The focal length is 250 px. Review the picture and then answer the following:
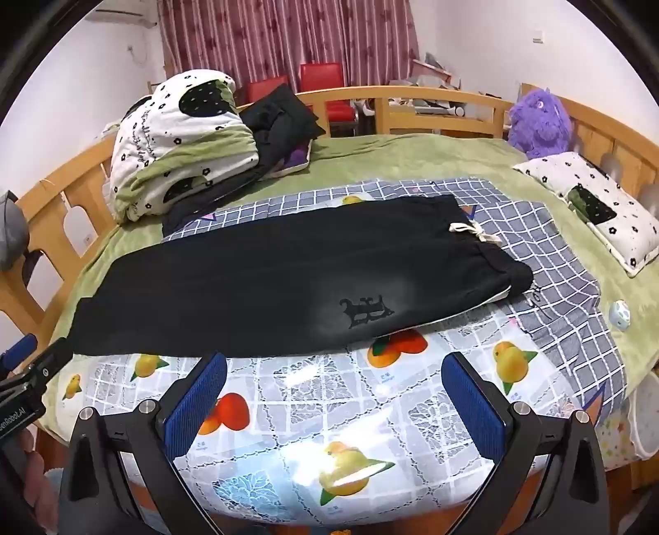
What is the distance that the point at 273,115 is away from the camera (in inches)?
29.04

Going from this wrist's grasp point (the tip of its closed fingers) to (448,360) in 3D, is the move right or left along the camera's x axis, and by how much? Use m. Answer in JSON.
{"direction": "right", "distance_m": 0.050}

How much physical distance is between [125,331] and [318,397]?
0.394 meters

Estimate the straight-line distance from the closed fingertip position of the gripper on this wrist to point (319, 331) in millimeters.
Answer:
206

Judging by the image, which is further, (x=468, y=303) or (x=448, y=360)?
(x=468, y=303)

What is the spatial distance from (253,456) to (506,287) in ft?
1.295

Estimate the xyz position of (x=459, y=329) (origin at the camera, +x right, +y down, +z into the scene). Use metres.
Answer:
(0.173, 0.068, 0.317)

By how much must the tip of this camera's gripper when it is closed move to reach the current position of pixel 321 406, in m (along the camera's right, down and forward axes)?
(-0.017, 0.110, 0.139)

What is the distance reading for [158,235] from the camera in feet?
2.080

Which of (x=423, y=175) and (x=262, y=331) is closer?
(x=262, y=331)

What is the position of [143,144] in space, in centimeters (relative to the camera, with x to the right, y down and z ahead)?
(-60.4, -43.0, 54.2)

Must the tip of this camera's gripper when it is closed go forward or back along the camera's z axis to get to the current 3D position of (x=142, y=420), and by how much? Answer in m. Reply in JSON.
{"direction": "back", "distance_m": 0.075}

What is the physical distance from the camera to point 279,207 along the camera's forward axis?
61.5 centimetres

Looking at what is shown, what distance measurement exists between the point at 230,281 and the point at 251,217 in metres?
0.251

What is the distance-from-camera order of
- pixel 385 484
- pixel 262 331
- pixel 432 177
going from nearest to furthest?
1. pixel 385 484
2. pixel 262 331
3. pixel 432 177

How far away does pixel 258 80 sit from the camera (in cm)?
168.0

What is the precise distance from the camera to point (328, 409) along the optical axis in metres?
0.265

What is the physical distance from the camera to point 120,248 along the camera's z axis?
2.051 ft

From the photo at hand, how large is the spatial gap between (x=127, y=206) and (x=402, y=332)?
0.932 m

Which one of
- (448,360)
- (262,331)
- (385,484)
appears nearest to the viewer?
(448,360)

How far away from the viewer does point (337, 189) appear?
642 mm

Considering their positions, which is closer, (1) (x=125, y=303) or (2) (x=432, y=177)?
(1) (x=125, y=303)

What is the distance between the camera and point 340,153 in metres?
0.869

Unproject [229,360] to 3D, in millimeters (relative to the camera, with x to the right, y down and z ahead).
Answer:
(-148, 113, 323)

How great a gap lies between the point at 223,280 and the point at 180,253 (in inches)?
7.94

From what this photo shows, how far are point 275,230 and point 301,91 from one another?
1996 millimetres

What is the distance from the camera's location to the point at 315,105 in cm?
89.3
